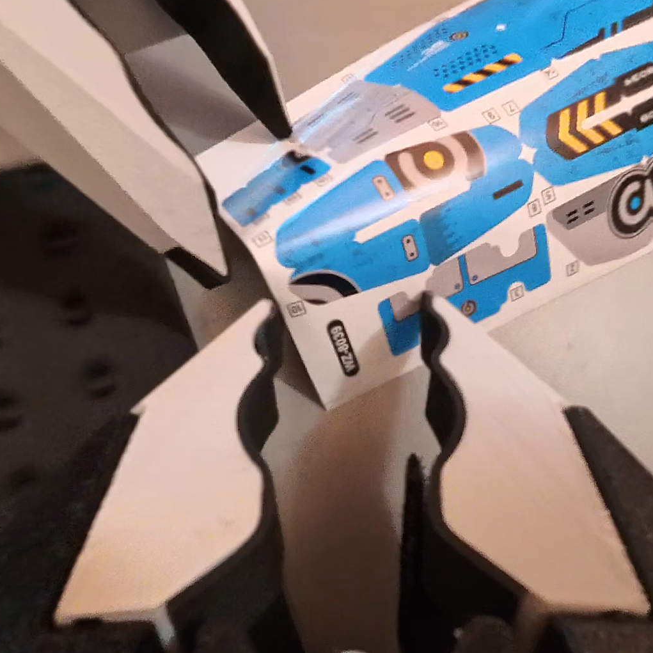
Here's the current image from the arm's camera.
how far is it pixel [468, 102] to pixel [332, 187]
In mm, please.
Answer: 49 millimeters
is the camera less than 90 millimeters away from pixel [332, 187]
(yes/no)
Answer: no
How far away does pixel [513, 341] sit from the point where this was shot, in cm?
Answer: 16.5 centimeters
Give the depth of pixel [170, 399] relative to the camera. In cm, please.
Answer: 9.7 centimeters
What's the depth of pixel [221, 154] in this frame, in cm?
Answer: 18.3 centimeters
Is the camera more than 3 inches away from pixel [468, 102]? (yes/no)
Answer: yes
